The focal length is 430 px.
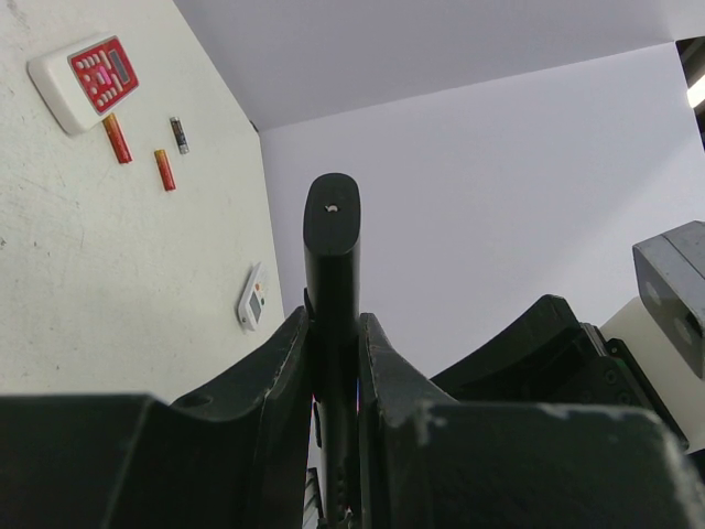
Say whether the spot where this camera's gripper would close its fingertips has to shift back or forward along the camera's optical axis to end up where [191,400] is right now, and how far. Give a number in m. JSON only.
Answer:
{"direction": "back", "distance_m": 0.076}

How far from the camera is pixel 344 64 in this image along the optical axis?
0.837 metres

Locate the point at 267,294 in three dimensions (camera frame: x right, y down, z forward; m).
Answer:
(-0.145, 0.044, 0.759)

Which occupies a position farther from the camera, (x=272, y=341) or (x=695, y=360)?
(x=695, y=360)

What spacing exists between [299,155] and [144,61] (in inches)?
20.41

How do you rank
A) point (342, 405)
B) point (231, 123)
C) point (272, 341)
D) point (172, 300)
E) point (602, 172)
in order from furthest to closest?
1. point (602, 172)
2. point (231, 123)
3. point (172, 300)
4. point (342, 405)
5. point (272, 341)

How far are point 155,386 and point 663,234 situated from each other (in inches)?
14.83

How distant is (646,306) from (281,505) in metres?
0.167

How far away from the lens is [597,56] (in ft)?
3.079

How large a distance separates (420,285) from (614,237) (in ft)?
1.295

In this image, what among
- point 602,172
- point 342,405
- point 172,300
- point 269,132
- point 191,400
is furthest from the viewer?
point 269,132

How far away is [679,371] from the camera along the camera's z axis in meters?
0.160

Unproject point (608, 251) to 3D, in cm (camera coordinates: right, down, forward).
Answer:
(50.9, -3.5, 84.6)

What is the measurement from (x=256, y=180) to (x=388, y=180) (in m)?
0.280

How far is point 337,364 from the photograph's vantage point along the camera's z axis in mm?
124

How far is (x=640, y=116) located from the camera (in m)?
0.897

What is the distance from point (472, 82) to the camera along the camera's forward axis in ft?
3.123

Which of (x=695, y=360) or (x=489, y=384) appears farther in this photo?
(x=489, y=384)

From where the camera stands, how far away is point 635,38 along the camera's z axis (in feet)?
2.956

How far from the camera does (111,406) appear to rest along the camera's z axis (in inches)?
1.34

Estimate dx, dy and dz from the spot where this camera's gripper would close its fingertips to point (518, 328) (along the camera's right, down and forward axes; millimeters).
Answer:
(84, 11, 53)

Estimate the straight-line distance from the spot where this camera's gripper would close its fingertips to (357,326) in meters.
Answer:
0.031

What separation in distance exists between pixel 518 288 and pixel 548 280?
0.196 ft

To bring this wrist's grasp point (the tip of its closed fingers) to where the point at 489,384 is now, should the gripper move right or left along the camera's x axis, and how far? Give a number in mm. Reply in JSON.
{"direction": "right", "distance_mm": 70}

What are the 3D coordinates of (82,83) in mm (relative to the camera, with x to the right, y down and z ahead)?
(-205, -143, 328)

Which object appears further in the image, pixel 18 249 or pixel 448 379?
pixel 18 249

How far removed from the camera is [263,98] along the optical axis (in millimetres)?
898
